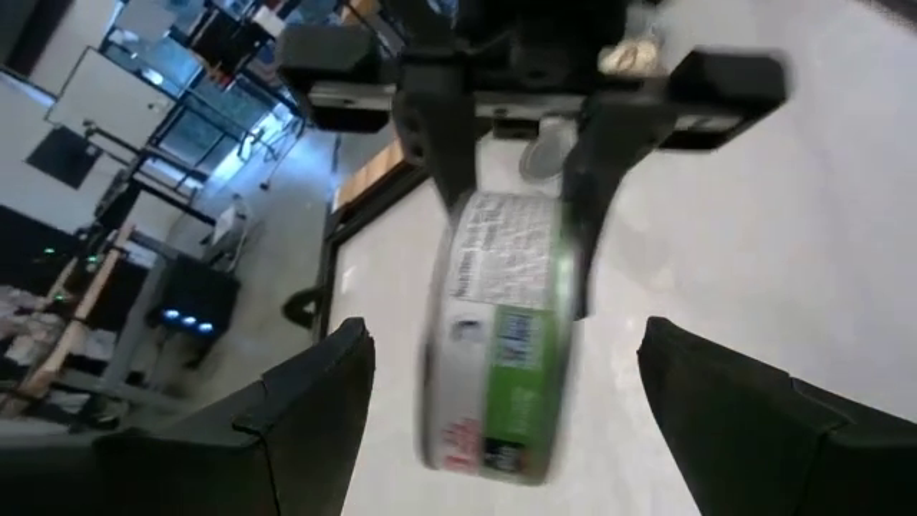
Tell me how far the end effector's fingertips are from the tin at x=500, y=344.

Close to 0.005 m.

